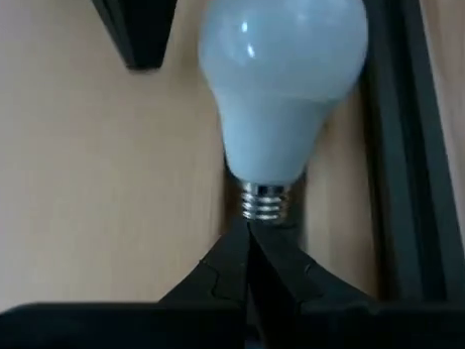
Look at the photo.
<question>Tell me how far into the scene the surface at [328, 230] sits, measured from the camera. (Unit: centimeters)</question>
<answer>11.6 cm</answer>
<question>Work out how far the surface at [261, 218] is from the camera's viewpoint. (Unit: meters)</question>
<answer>0.117 m</answer>
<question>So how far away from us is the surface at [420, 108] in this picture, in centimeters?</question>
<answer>12.2 cm</answer>
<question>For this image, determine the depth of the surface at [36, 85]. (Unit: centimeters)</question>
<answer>14.9 cm</answer>
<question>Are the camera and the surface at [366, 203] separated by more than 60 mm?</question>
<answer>yes</answer>
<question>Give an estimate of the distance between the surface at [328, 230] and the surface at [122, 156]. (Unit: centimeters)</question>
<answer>8.4 cm</answer>
